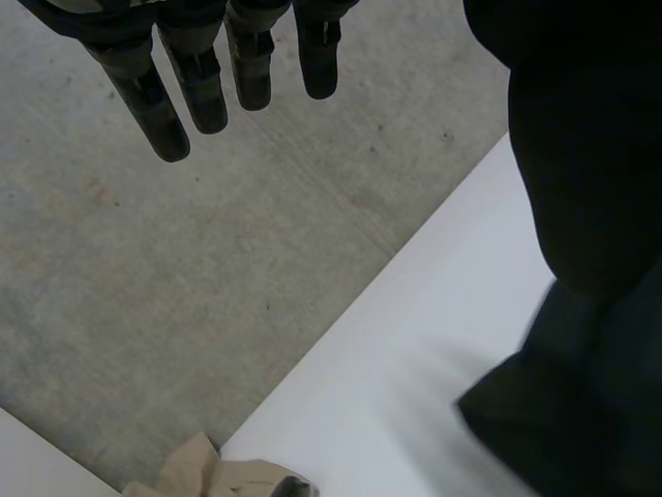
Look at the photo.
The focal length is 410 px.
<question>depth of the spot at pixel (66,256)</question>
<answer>60 cm</answer>
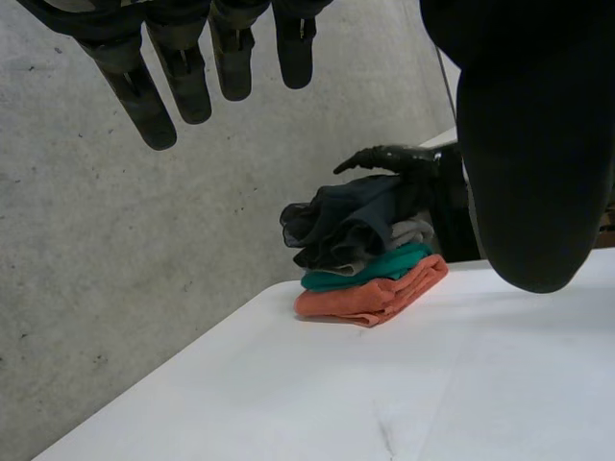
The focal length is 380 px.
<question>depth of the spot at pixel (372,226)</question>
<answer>51 cm</answer>
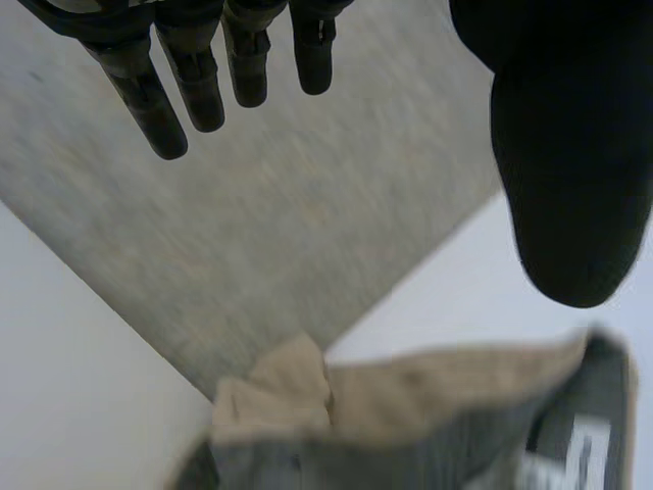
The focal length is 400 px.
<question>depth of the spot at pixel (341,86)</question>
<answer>50 cm</answer>
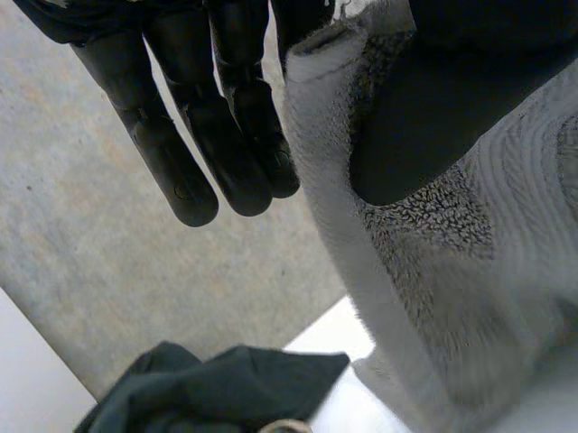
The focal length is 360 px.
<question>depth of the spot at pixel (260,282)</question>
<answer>61 cm</answer>
